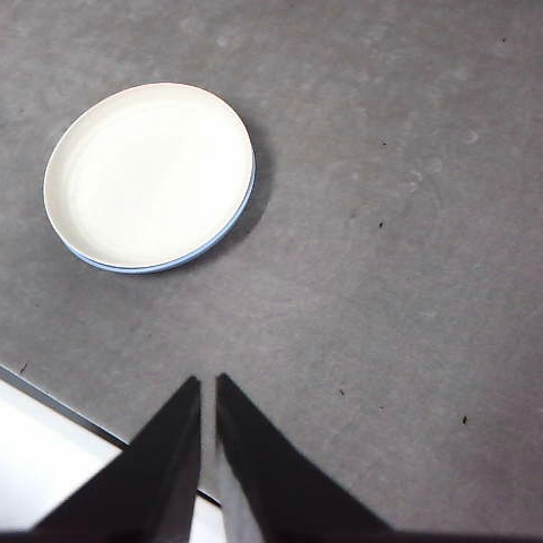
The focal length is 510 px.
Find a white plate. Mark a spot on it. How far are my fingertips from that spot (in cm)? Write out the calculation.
Where the fingertips would meet: pixel (209, 392), depth ≈ 12.3 cm
White plate: pixel (147, 181), depth ≈ 50.1 cm
Forward = object depth - fingertip depth = 50.1 - 12.3 = 37.8 cm
Right of the fingertips ≈ -5.8 cm
Down from the fingertips ≈ -11.7 cm
Straight-line distance = √(forward² + right² + down²) = √(37.8² + (-5.8)² + (-11.7)²) = 40.0 cm
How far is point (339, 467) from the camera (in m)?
0.354
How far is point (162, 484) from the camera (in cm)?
7.6
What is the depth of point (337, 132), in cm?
49.1
